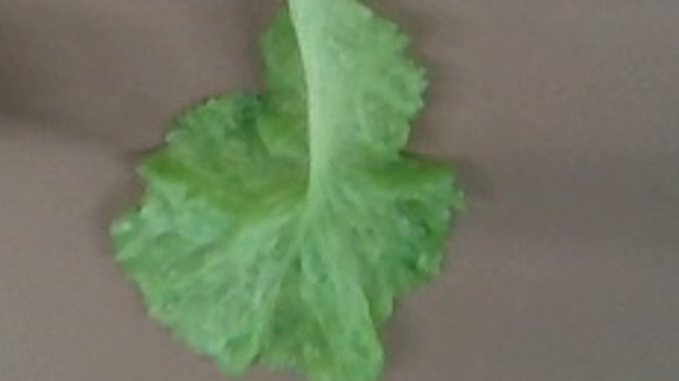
[INFO] range to the lettuce leaf at x=296, y=193: 395 millimeters.
[INFO] breadth of the lettuce leaf at x=296, y=193: 109 millimeters.
